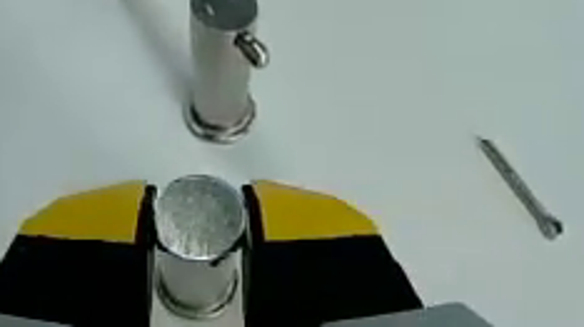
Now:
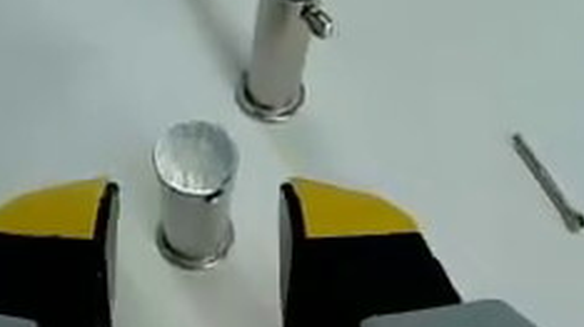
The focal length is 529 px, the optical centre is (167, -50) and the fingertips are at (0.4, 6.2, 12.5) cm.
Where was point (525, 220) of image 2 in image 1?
[497, 226]
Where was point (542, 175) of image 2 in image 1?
[514, 180]
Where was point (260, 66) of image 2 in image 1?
[205, 87]
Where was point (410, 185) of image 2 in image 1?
[371, 192]
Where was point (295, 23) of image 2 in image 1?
[231, 51]
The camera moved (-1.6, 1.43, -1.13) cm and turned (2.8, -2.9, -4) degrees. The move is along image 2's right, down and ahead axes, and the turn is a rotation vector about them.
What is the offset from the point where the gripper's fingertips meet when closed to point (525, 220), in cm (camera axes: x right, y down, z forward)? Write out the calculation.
In image 1: (497, 226)
Lens distortion: large, but it has little effect on this depth
Without the rotation = (497, 226) rotated by (-2.8, 2.9, 4) degrees = (523, 295)
Parallax in y = 295 - 220 = 75 px
Pixels from centre = 295 - (-50) = 345 px
Depth = (focal length * move down - pixels from centre * move ahead) / parallax = (529 * 1.43 - 345 * (-1.13)) / 75 = (756.47 - (-389.85)) / 75 = 1146.32 / 75 = 15.3 cm
Right of the camera: about 14.1 cm
Down from the camera: about 10.7 cm
Offset = (right, down, depth) - fingertips = (14.1, 10.7, 15.3) - (0.4, 6.2, 12.5) = (13.7, 4.5, 2.8) cm
Would closing now pinch that exact spot? no
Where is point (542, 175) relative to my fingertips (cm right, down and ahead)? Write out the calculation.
In image 1: (514, 180)
Lens distortion: large, but it has little effect on this depth
Without the rotation = (514, 180) rotated by (-2.8, 2.9, 4) degrees = (544, 247)
Parallax in y = 247 - 175 = 72 px
Pixels from centre = 247 - (-50) = 297 px
Depth = (focal length * move down - pixels from centre * move ahead) / parallax = (529 * 1.43 - 297 * (-1.13)) / 72 = (756.47 - (-335.61)) / 72 = 1092.08 / 72 = 15.2 cm
Right of the camera: about 14.5 cm
Down from the camera: about 8.7 cm
Offset = (right, down, depth) - fingertips = (14.5, 8.7, 15.2) - (0.4, 6.2, 12.5) = (14.1, 2.5, 2.7) cm
Would closing now pinch that exact spot? no
